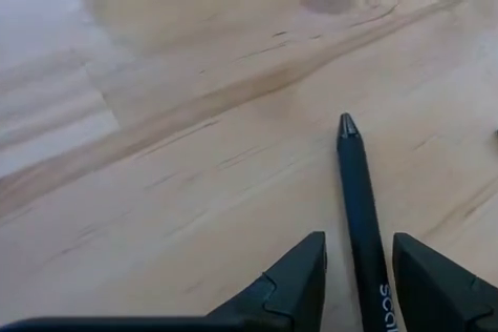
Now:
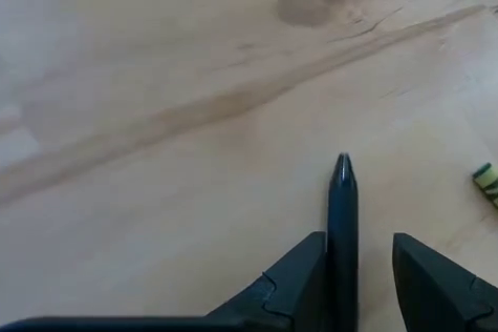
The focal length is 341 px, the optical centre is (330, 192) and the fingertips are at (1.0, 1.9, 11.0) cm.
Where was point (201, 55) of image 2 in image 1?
[243, 43]
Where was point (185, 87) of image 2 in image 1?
[233, 69]
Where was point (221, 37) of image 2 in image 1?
[258, 27]
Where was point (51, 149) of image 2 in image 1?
[129, 125]
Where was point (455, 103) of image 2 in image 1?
[473, 70]
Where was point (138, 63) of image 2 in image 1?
[192, 52]
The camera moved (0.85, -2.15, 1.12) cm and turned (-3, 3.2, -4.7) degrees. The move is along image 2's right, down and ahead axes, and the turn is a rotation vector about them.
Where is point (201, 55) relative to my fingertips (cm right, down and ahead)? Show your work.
Same point in image 1: (243, 43)
Lens distortion: small
With the camera's turn undone = (243, 43) rotated by (3, -3.2, 4.7) degrees = (234, 11)
Shift in y = 11 − 55 = -44 px
Pixels from centre = 11 − 192 = -181 px
Depth = (focal length × move down − pixels from centre × move ahead) ÷ shift = (341 × (-2.15) − (-181) × 1.12) ÷ (-44) = (-733.15 − (-202.72)) ÷ (-44) = -530.43 ÷ (-44) = 12.1 cm
Right of the camera = (x − centre x) × depth ÷ focal length = (201 − 330) × 12.1 ÷ 341 = -4.6 cm
Down from the camera = (y − centre y) × depth ÷ focal length = (55 − 192) × 12.1 ÷ 341 = -4.9 cm
From the fingertips = (right, down, depth) − fingertips = (-4.6, -4.9, 12.1) − (1.0, 1.9, 11.0) = (-5.6, -6.8, 1.1) cm
If I closed now, would that point be between the fingertips? no
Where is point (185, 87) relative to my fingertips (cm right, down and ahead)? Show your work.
Same point in image 1: (233, 69)
Lens distortion: small
With the camera's turn undone = (233, 69) rotated by (3, -3.2, 4.7) degrees = (221, 37)
Shift in y = 37 − 87 = -50 px
Pixels from centre = 37 − 192 = -155 px
Depth = (focal length × move down − pixels from centre × move ahead) ÷ shift = (341 × (-2.15) − (-155) × 1.12) ÷ (-50) = (-733.15 − (-173.6)) ÷ (-50) = -559.55 ÷ (-50) = 11.2 cm
Right of the camera = (x − centre x) × depth ÷ focal length = (185 − 330) × 11.2 ÷ 341 = -4.8 cm
Down from the camera = (y − centre y) × depth ÷ focal length = (87 − 192) × 11.2 ÷ 341 = -3.4 cm
From the fingertips = (right, down, depth) − fingertips = (-4.8, -3.4, 11.2) − (1.0, 1.9, 11.0) = (-5.8, -5.3, 0.2) cm
If I closed now, would that point be between the fingertips? no
